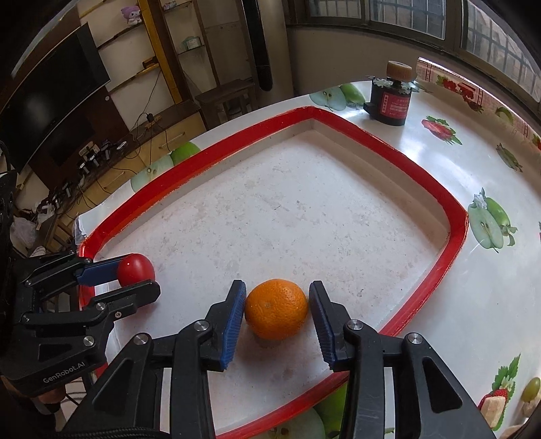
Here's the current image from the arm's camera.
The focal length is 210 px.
### need width of the orange
No need to be exact.
Approx. 3 cm.

### what is distance between the tomato at (136, 268) and the orange at (276, 309)
No need to be exact.
Approx. 11 cm.

